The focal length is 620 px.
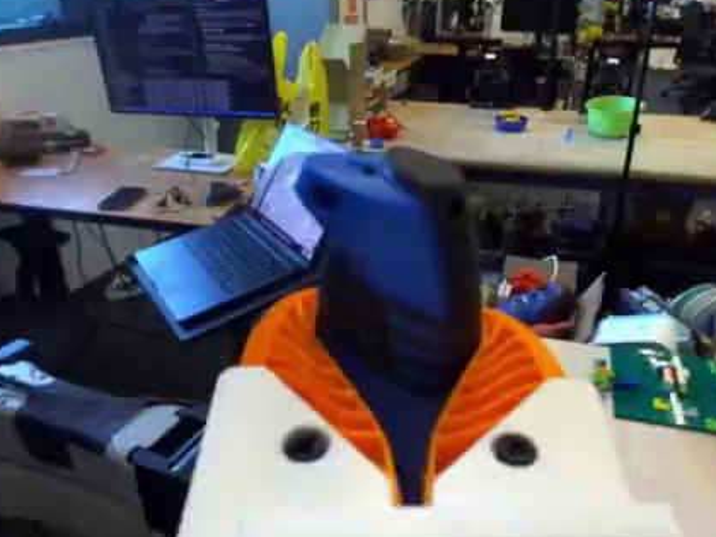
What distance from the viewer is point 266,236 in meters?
1.205

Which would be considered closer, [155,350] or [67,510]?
[67,510]

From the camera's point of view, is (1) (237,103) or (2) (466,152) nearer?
(1) (237,103)

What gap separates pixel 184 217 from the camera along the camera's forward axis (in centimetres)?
163.0

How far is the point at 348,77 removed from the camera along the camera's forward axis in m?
2.298

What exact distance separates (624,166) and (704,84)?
4662mm

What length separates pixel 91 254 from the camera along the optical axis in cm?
290.2

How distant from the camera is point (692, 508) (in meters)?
0.615

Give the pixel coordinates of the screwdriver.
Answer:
(392, 299)

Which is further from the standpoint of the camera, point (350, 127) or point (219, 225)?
point (350, 127)

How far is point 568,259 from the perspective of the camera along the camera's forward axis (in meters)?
2.538

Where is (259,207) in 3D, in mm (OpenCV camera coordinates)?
(-197, -124, 1273)

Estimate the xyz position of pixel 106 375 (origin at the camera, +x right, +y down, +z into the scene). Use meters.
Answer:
(-0.923, 0.397, 2.349)

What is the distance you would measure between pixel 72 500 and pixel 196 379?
6.196 feet

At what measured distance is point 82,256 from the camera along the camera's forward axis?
2855mm

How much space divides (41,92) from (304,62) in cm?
122.2

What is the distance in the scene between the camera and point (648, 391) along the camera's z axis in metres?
0.786

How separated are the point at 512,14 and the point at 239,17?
12.506 feet
